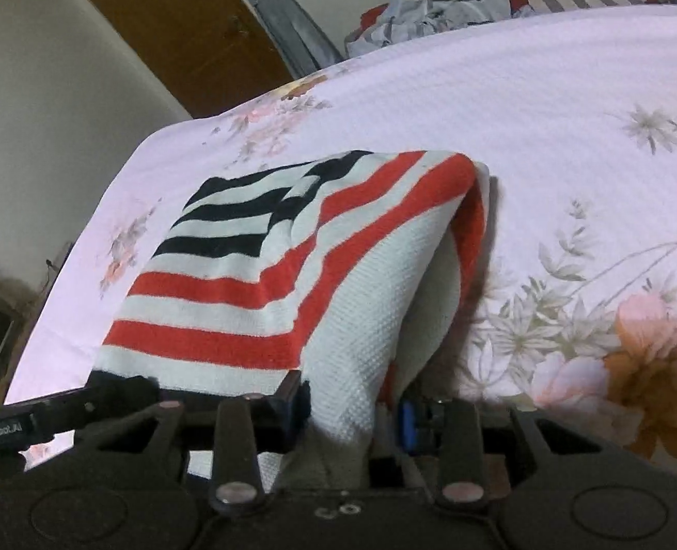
What's the depth to the spot at column 75, row 292 (centimetres)? Digits only.
=> 50.7
I'd like the distance from the camera to the spot at column 88, row 31. Give it in centimetres. Digits only.
=> 169.6
need distance the small knit garment at pixel column 277, row 271 to the spot at column 561, row 301
Give it in centimetres. Digits only.
=> 14.0
Is it the case that the spot at column 572, row 69 lies farther from the camera than the small knit garment at pixel column 277, row 271?
=> Yes
Between the spot at column 572, row 69 and the spot at column 75, row 292, what's the distance (centimetres)? Digits only.
=> 69.4
Would you say the spot at column 561, row 301 is behind the spot at column 469, row 460, depth-wise, from the camera's view?
=> Yes
